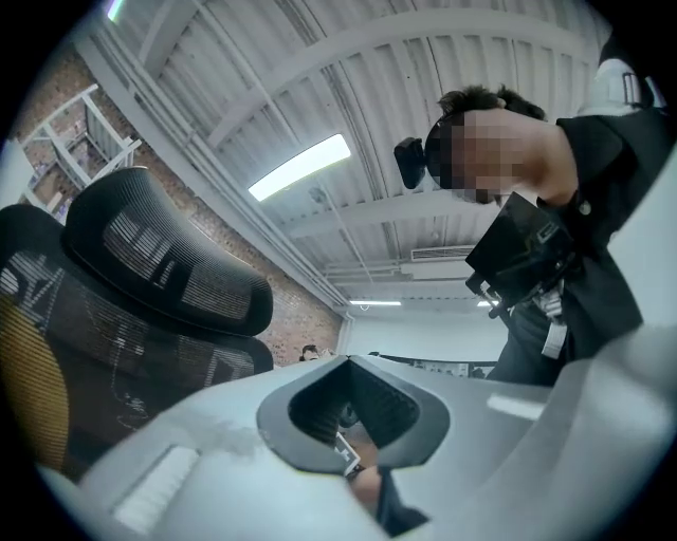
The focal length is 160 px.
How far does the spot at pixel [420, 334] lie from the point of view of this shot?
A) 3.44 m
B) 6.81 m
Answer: A)
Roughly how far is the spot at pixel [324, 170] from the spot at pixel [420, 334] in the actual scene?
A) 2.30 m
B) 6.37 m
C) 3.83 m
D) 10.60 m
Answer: C)
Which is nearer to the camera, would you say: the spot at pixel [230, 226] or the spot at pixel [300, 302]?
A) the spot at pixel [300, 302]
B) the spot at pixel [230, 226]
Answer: B)
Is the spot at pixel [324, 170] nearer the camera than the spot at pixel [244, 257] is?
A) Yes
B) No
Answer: A)
